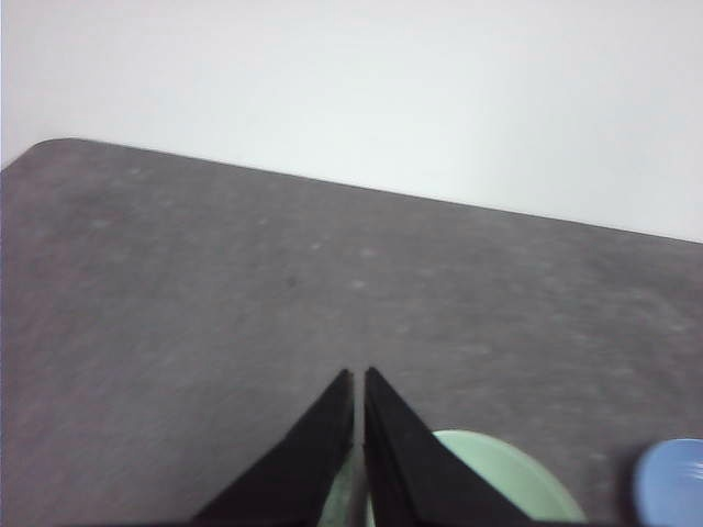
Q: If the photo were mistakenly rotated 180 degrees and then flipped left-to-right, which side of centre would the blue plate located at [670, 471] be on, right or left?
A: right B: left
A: A
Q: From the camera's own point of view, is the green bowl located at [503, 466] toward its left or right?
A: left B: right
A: B
